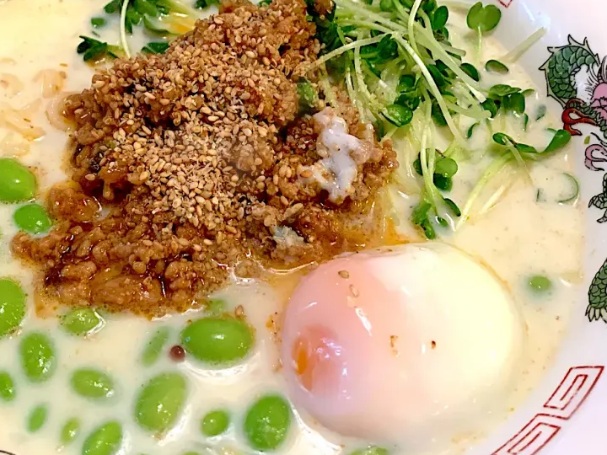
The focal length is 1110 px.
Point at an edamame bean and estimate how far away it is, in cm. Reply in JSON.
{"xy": [217, 339], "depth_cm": 23.2}
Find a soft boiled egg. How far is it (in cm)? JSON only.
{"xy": [400, 341], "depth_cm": 22.8}
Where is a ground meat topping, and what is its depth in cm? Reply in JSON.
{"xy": [201, 168], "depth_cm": 25.1}
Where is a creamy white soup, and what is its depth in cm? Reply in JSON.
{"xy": [275, 320], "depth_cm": 24.3}
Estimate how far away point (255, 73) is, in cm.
26.2
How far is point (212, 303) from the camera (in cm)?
24.4
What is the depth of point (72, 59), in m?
0.29
